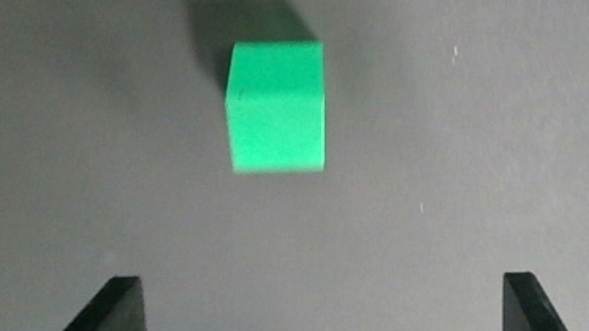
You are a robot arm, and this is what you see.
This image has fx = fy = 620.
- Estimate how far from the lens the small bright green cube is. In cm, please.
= 22.8
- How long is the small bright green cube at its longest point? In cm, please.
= 5.0
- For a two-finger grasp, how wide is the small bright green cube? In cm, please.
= 3.4
